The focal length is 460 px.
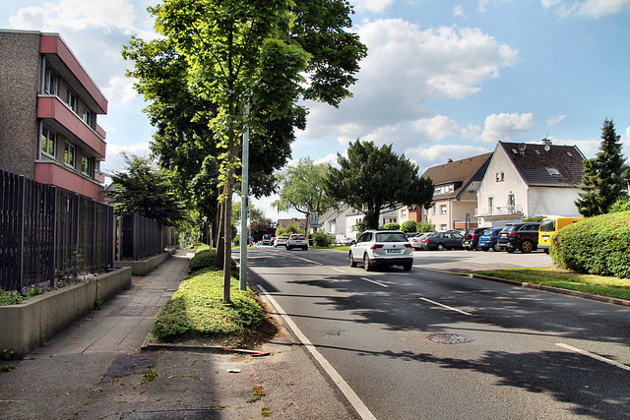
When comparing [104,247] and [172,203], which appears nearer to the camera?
[104,247]

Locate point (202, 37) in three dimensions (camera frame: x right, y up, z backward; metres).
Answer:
(-1.97, 3.01, -8.07)

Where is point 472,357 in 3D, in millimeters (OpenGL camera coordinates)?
(2068, -1945, -6082)

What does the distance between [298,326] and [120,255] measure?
38.6ft

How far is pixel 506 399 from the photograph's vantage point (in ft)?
14.9

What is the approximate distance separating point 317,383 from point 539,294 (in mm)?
8884

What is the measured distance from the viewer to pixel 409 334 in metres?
7.45

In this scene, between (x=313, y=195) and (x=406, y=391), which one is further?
(x=313, y=195)

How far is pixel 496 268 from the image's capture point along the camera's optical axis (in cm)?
1906

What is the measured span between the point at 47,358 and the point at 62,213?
384cm

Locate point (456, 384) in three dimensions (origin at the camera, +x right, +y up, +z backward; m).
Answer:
(1.54, -1.90, -5.03)

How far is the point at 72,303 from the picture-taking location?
7.90 meters

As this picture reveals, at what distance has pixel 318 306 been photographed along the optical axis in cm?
1039

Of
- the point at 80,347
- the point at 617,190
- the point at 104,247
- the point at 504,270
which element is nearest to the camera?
the point at 80,347

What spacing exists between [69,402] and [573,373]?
17.7 ft

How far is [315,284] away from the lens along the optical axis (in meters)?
14.5

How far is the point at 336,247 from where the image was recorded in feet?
162

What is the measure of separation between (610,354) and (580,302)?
4956 millimetres

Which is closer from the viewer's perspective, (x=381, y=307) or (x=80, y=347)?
(x=80, y=347)

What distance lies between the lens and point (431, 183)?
1953 inches

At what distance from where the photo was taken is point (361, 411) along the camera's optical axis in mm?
4266

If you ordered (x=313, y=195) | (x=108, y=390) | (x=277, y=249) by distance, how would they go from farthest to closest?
(x=313, y=195)
(x=277, y=249)
(x=108, y=390)

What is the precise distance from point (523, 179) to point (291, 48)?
47.5m
